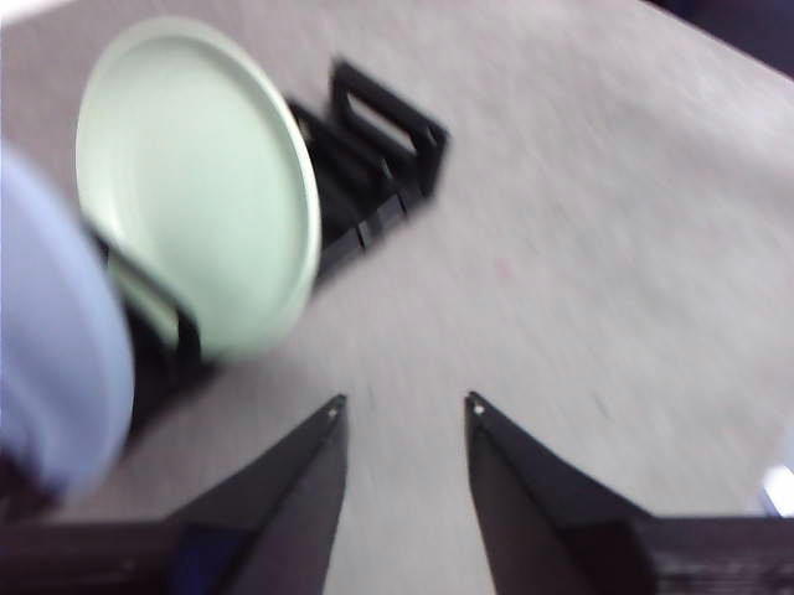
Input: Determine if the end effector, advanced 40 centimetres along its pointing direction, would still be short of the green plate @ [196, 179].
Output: No.
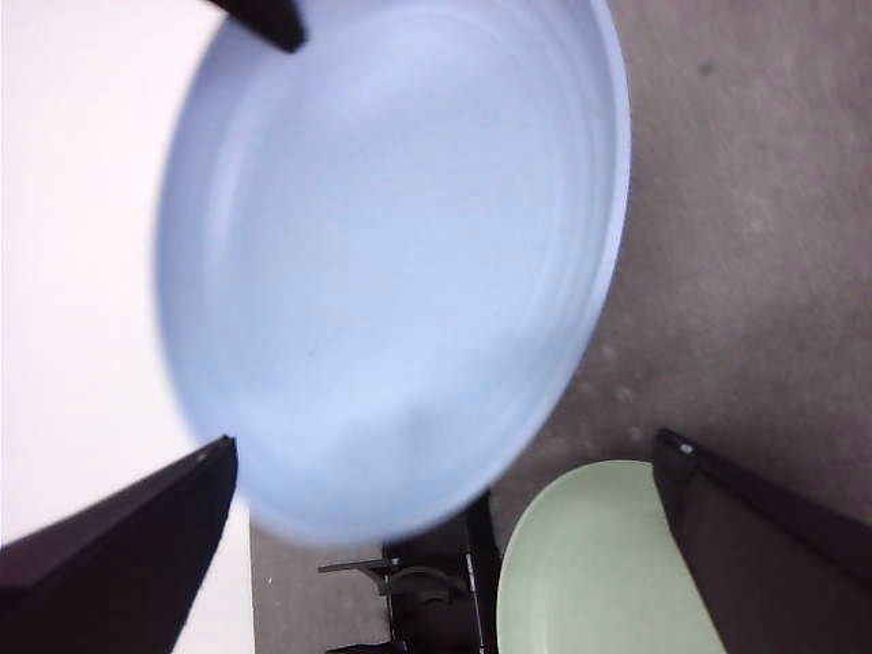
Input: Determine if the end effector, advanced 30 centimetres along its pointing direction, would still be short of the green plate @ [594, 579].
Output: No.
